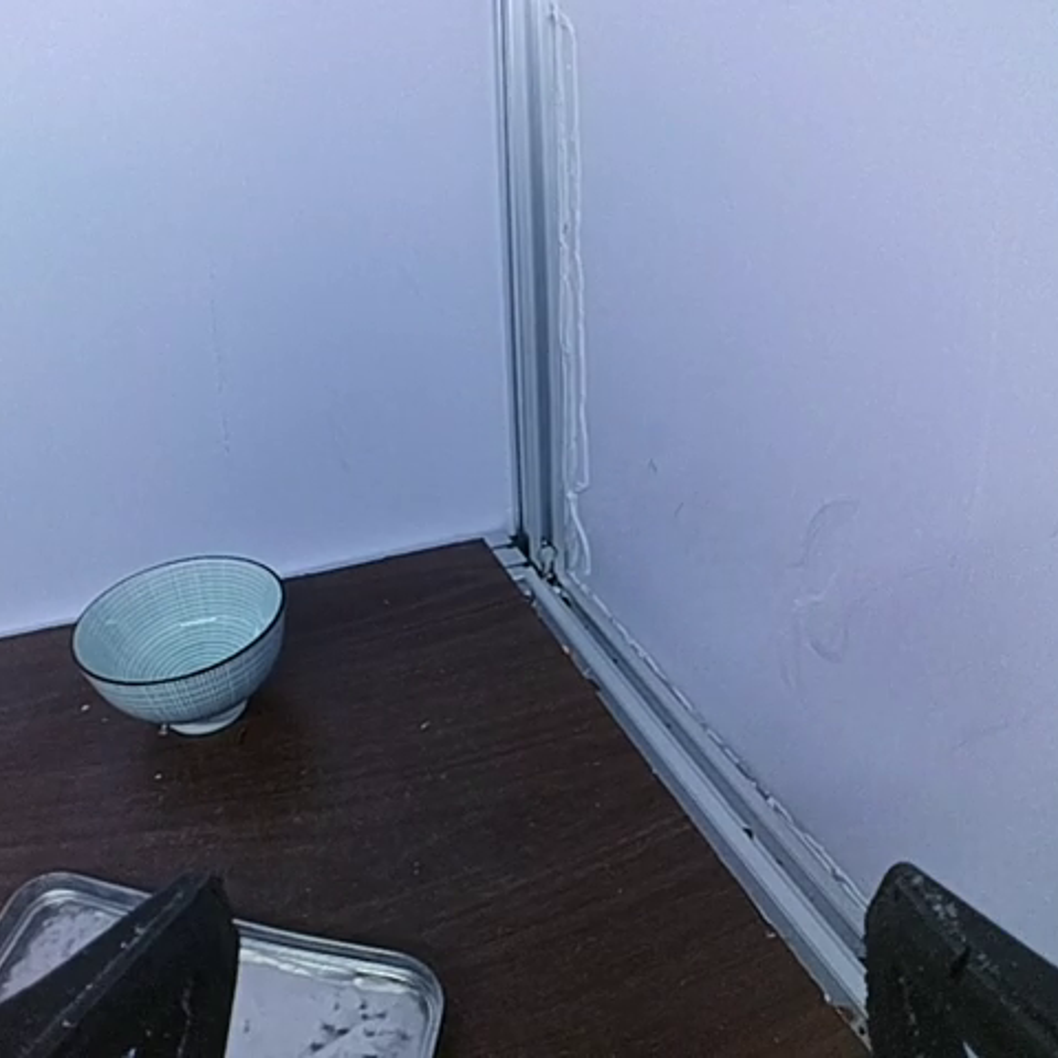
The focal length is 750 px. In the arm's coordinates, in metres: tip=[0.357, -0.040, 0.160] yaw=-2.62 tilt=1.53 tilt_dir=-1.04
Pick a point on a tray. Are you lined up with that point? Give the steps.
Tray: pixel (316, 997)
Going straight down, the gripper lands: below the image
Gap right in the image ≈ -0.087 m
Gap up in the image ≈ 0.065 m
Image right, in the arm's axes = (cos(yaw), sin(yaw)) = (cos(-2.62), sin(-2.62)) = (-0.867, -0.498)
Image up, in the arm's axes = (-sin(yaw), cos(yaw)) = (0.498, -0.867)
Move = gap right × image right + gap up × image up = -0.087 × (-0.867, -0.498) + 0.065 × (0.498, -0.867) = (0.108, -0.013) m
Goal = tip + move = (0.357, -0.040) + (0.108, -0.013) = (0.465, -0.053) m
Distance to move = √(0.108² + (-0.013)²) = 0.109 m
Lined up (within 0.02 m)? 0.109 ≥ 0.02, so no
